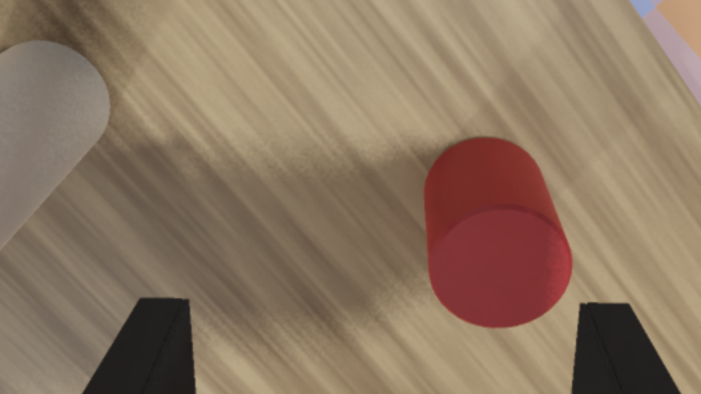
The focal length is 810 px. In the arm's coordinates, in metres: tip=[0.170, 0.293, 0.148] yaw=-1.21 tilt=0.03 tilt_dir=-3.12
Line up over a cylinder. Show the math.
Cylinder: at (494, 234)
Going straight down, the gripper lands at: (389, 155)
Error right in the image ≈ 0.020 m
Error up in the image ≈ -0.001 m
Image right, in the arm's axes = (cos(yaw), sin(yaw)) = (cos(-1.21), sin(-1.21)) = (0.353, -0.936)
Image up, in the arm's axes = (-sin(yaw), cos(yaw)) = (0.936, 0.353)
Move = error right × image right + error up × image up = 0.020 × (0.353, -0.936) + (-0.001) × (0.936, 0.353) = (0.006, -0.019) m
New position = tip + move = (0.170, 0.293) + (0.006, -0.019) = (0.176, 0.274) m
Length of the move = √(0.006² + (-0.019)²) = 0.01992 m
Lined up already (within 0.02 m)? 0.01992 < 0.02, so yes
